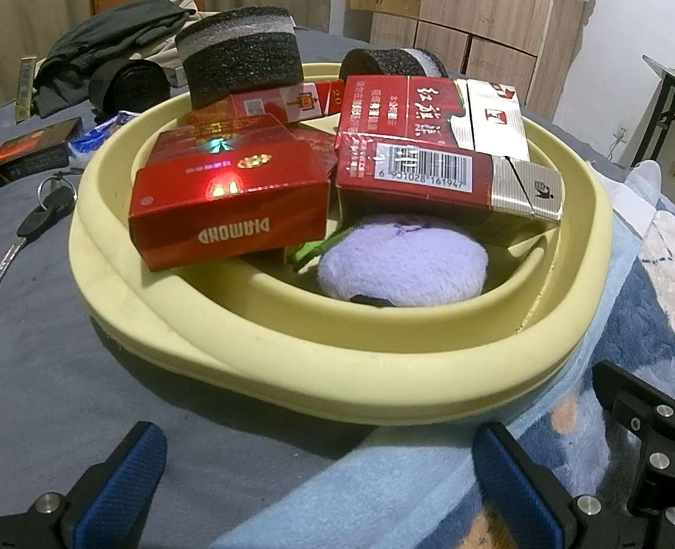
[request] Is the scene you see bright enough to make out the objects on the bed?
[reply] Yes, the room is lit well enough to make out the objects clearly.
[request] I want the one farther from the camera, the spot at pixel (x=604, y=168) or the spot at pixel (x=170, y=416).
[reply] the spot at pixel (x=604, y=168)
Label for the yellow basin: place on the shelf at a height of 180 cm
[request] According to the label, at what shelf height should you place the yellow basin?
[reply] The label says to place it at a height of 180 cm.
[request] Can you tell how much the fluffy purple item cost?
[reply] No, I can't tell its price.
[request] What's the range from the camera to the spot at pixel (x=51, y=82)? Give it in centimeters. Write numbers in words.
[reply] thirty-one centimetres
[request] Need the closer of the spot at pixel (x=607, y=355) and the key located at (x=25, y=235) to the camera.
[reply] the spot at pixel (x=607, y=355)
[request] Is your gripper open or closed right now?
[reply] My gripper is open, with its blue-padded fingers spread apart.
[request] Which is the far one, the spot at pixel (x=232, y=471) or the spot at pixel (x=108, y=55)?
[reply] the spot at pixel (x=108, y=55)
